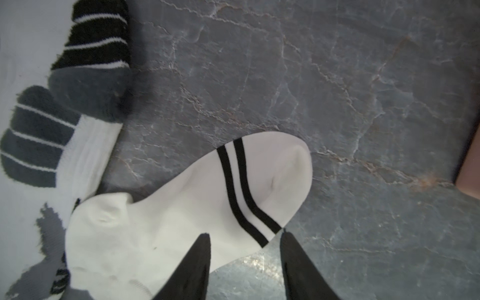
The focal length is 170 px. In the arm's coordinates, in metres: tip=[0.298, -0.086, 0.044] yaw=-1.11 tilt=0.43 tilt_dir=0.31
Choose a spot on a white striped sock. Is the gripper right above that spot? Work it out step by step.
White striped sock: pixel (182, 202)
Spot straight below the gripper: (239, 219)
Error right in the image ≈ -0.041 m
Error up in the image ≈ 0.012 m
Image right, in the arm's axes = (cos(yaw), sin(yaw)) = (cos(-1.11), sin(-1.11)) = (0.445, -0.896)
Image up, in the arm's axes = (-sin(yaw), cos(yaw)) = (0.896, 0.445)
Move = error right × image right + error up × image up = -0.041 × (0.445, -0.896) + 0.012 × (0.896, 0.445) = (-0.007, 0.042) m
Target = tip + move = (0.298, -0.086) + (-0.007, 0.042) = (0.291, -0.044) m
Distance to move = √((-0.007)² + 0.042²) = 0.043 m
Lined up (within 0.02 m)? 0.043 ≥ 0.02, so no
